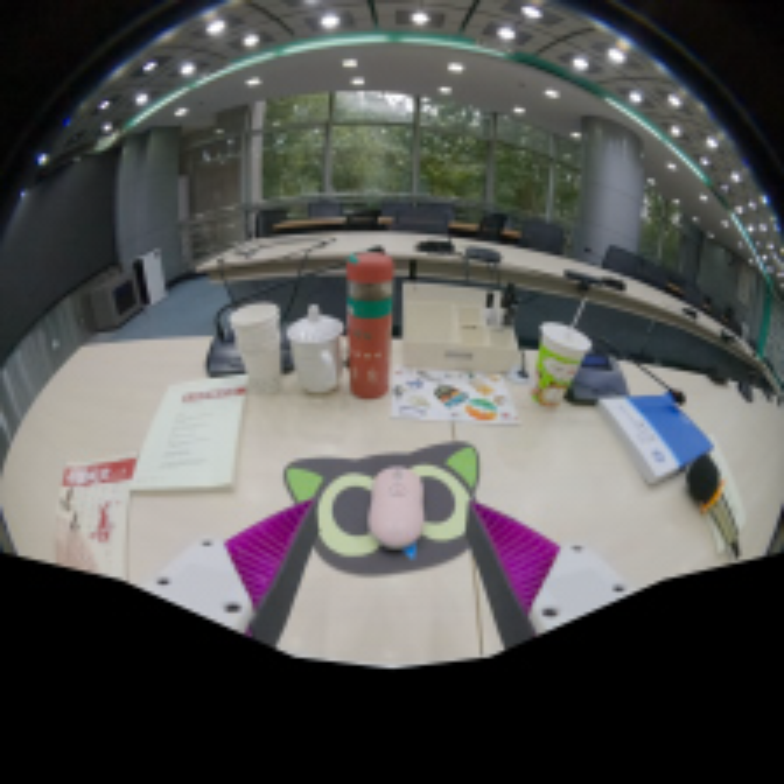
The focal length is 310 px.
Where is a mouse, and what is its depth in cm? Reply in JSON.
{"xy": [397, 519], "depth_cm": 28.3}
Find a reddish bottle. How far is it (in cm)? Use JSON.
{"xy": [372, 274], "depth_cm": 38.2}
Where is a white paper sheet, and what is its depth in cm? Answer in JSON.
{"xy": [190, 439], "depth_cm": 38.1}
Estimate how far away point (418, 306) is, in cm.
59.3
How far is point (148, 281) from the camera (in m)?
2.86
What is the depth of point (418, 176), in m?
3.97
